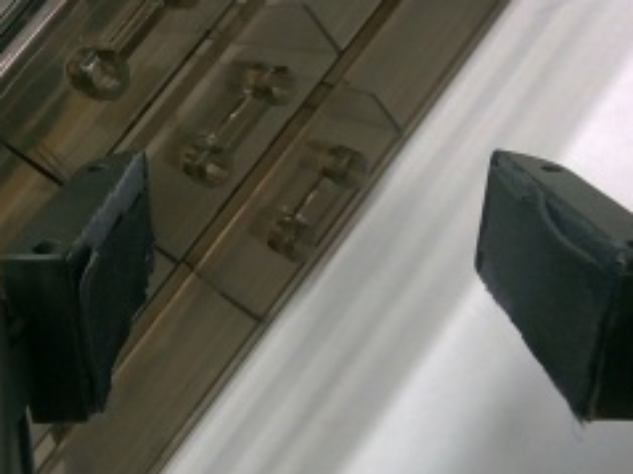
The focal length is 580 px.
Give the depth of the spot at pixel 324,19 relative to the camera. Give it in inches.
Looks like 5.9 in.
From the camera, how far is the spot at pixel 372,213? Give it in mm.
Somewhere near 176 mm.
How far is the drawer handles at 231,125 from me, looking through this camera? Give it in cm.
I'd say 14.3 cm.
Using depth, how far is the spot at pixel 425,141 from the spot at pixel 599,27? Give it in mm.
The distance is about 57 mm.
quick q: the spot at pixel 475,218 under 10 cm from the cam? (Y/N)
N
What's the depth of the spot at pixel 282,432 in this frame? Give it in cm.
15.2 cm or so.
